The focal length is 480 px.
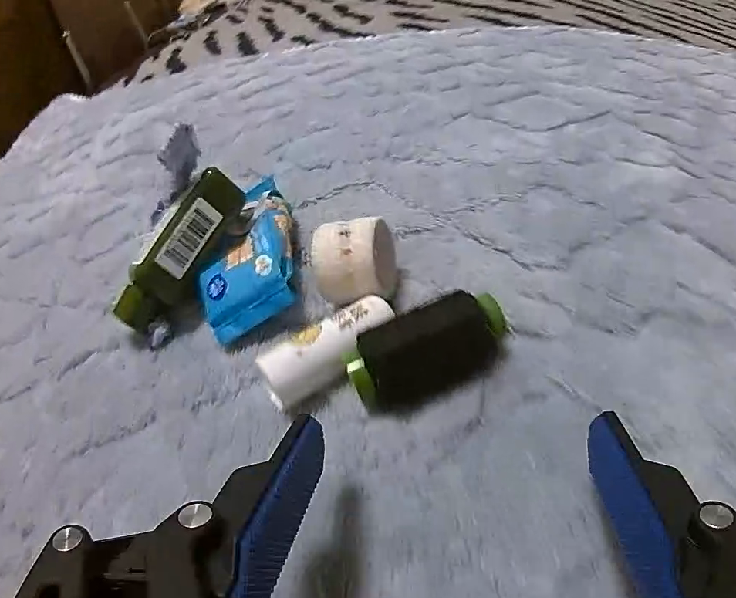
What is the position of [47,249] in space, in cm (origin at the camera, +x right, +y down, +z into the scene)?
(-25.6, -3.8, 31.2)

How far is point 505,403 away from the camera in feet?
0.478

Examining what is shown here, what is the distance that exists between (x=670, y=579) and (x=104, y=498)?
0.604 ft

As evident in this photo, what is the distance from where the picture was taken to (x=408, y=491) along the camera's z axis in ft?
0.433

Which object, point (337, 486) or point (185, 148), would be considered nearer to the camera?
point (337, 486)

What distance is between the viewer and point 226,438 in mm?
162

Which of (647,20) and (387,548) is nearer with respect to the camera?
(387,548)

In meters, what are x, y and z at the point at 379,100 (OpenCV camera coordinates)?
(0.005, -0.159, 0.360)

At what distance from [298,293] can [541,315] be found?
0.104m

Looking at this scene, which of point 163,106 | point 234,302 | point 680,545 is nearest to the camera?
point 680,545

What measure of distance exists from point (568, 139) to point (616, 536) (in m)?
0.236

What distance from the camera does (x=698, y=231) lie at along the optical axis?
0.183m

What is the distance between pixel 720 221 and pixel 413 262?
0.156 metres

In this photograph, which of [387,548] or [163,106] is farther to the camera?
[163,106]

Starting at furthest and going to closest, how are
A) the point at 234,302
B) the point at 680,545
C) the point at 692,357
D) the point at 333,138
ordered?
the point at 333,138, the point at 234,302, the point at 692,357, the point at 680,545

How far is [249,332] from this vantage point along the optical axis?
0.658 feet

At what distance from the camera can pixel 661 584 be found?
5.6cm

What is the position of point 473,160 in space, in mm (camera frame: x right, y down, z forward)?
(59, -81, 263)

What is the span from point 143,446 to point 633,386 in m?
0.182

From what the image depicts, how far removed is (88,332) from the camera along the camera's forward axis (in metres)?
0.231

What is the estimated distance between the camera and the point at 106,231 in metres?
0.309

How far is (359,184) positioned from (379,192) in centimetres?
1.6

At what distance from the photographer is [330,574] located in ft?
0.385
